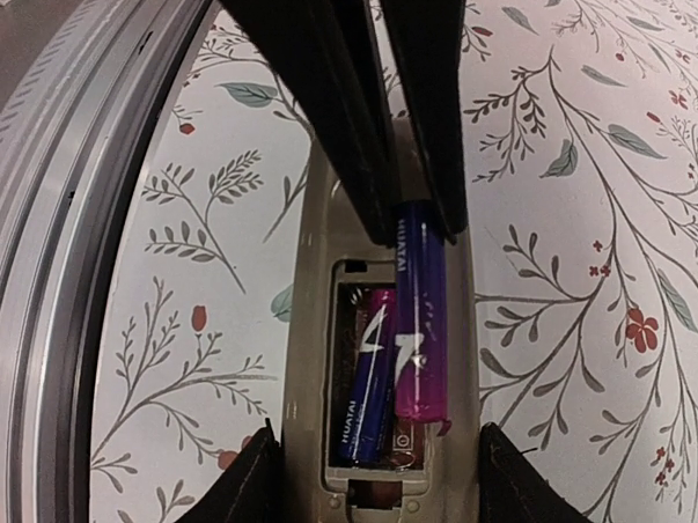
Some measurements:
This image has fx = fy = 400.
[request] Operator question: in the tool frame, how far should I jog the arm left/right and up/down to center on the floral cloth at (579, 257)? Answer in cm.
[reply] 7.0 centimetres to the right, 3.0 centimetres up.
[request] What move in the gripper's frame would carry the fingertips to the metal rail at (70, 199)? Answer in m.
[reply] 0.137 metres to the left, 0.045 metres up, 0.074 metres forward.
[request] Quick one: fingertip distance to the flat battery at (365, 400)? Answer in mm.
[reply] 19 millimetres.
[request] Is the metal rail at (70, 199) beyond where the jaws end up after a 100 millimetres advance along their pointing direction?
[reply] No.
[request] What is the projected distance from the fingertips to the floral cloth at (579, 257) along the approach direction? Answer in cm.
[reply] 4.7 centimetres.
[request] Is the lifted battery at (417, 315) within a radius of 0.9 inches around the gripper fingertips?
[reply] No.
